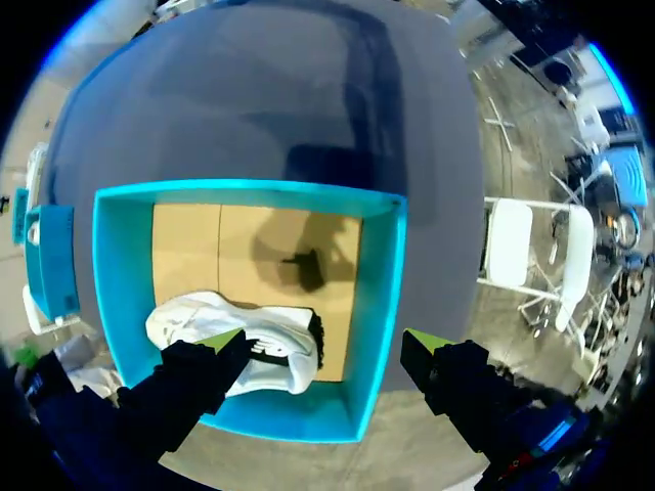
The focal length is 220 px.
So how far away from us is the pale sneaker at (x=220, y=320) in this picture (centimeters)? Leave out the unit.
24.6
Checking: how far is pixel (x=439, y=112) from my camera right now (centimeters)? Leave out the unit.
29.9
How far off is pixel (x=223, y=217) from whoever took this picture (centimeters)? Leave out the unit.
29.8
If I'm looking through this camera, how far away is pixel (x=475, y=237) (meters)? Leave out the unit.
0.323
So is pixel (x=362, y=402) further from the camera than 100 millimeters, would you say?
yes
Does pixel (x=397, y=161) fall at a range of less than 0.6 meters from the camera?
yes
